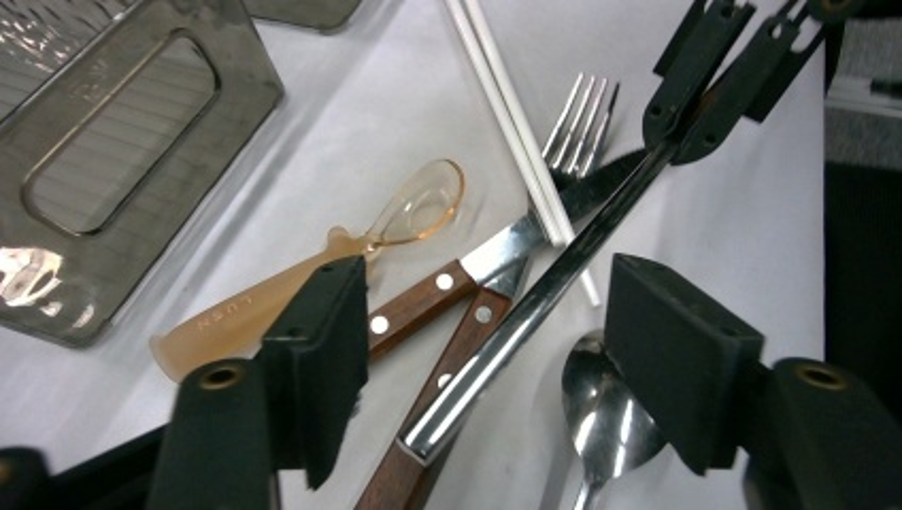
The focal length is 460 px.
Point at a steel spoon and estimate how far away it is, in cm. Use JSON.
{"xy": [607, 415], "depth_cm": 13.9}
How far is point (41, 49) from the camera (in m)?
0.269
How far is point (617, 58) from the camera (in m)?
0.228
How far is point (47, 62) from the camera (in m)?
0.262
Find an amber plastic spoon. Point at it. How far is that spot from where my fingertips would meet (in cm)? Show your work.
Where the fingertips would meet: at (490, 286), depth: about 11.4 cm
Amber plastic spoon: at (415, 209), depth: about 19.5 cm
Forward = object depth - fingertip depth = 19.5 - 11.4 = 8.1 cm
Right of the fingertips: about -2.4 cm
Down from the fingertips: about -2.7 cm
Total distance = sqrt(forward^2 + right^2 + down^2) = sqrt(8.1^2 + (-2.4)^2 + (-2.7)^2) = 8.9 cm
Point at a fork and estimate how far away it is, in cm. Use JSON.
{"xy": [579, 122], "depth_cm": 21.1}
